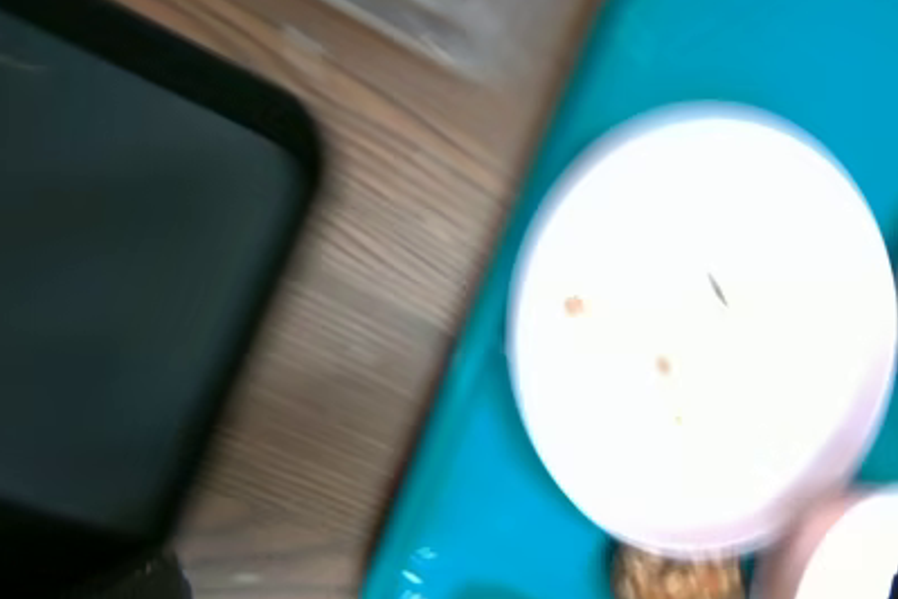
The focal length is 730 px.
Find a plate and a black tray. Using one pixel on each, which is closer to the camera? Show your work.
Plate: pixel (701, 327), depth ≈ 32.0 cm
Black tray: pixel (21, 260), depth ≈ 23.9 cm
Depths: 23.9 < 32.0
Answer: black tray
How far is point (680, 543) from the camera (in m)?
0.31
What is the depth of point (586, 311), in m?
0.30
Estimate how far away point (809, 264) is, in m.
0.33
